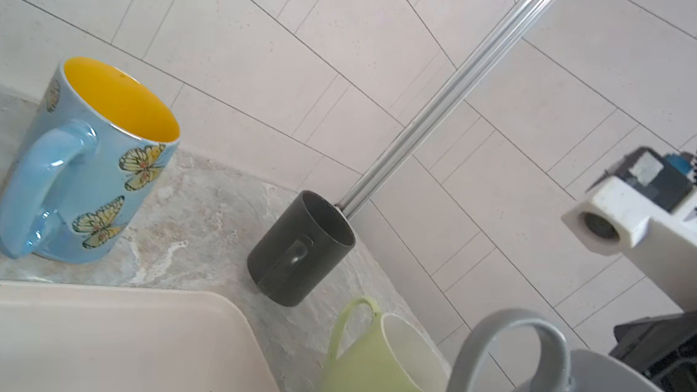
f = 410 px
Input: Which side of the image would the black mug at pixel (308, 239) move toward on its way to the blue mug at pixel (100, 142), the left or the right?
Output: Left
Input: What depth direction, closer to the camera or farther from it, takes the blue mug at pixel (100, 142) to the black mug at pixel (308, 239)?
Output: Farther
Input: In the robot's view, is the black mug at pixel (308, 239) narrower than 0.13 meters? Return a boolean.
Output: True
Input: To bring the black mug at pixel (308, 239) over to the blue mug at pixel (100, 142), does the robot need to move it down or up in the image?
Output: Up
